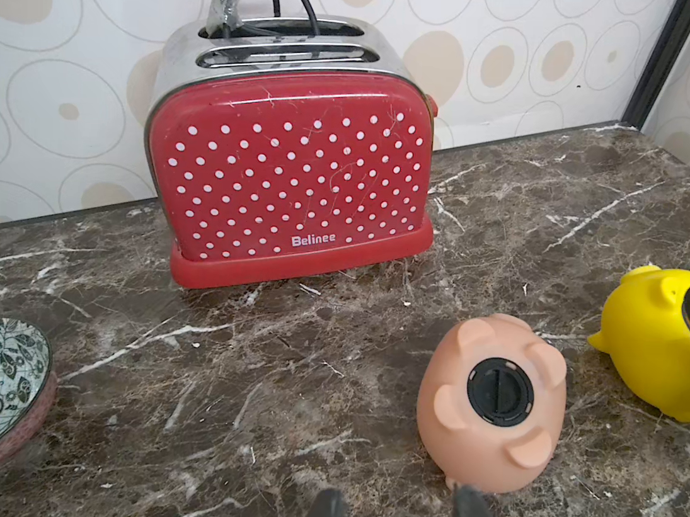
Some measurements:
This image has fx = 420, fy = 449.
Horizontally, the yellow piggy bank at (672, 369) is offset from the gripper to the right.
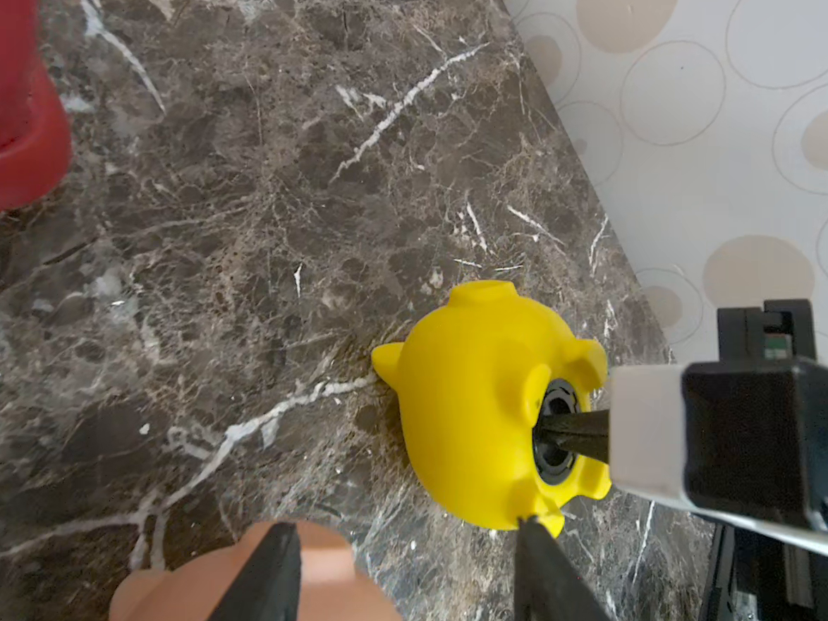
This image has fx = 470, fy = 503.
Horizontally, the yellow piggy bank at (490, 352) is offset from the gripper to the right.
